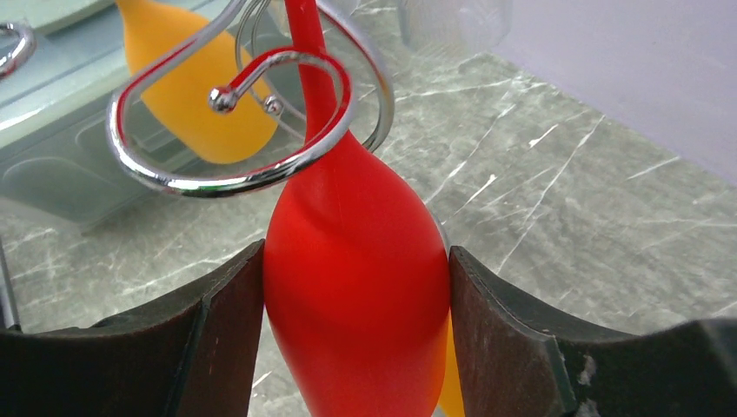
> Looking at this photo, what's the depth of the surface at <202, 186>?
Approx. 71 mm.
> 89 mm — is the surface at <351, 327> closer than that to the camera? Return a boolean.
False
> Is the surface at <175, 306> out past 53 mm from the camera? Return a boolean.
True
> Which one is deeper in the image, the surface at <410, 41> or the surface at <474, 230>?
The surface at <410, 41>.
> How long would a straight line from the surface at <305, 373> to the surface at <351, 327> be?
Approx. 28 mm.
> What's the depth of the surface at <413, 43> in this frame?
Approx. 585 mm.
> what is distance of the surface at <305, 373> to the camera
Approx. 126 mm.
